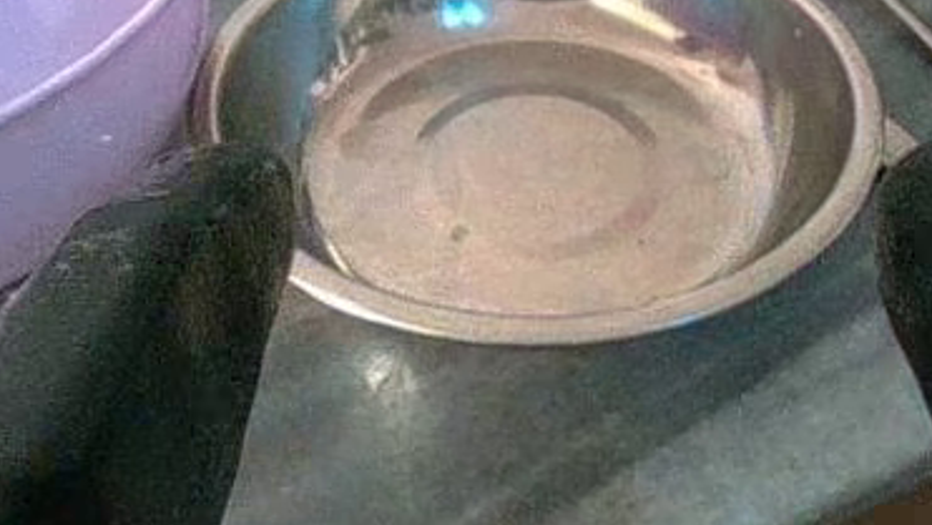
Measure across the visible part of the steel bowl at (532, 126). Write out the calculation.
Physical size ≈ 13.8 cm
Endpoints: (197, 126), (880, 126)
Size in the image = 880 - 197 = 683 px
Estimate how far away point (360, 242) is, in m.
0.210
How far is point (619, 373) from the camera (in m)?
0.194
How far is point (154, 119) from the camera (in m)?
0.187
